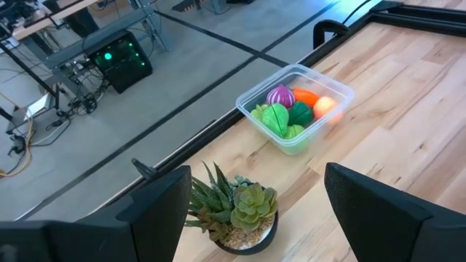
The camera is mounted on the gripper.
What is the forward (approach-axis) distance from the jaw tips to the potted plant? Use a full sentence.
Answer:
Moving straight along its axis, the tool tip reaches the level of the potted plant after 17.1 cm.
How far apart sideways are the gripper tips and the potted plant, and in what direction? Use a full sentence.
Answer:
Measured sideways from the fingers, the position of the potted plant is 1.5 cm left.
From the gripper's perspective, how far above or below its aim is the potted plant? Use a full sentence.
Answer:
In the eye-in-hand camera, the up/down gap between the gripper's aim and the potted plant is 14.8 cm down.
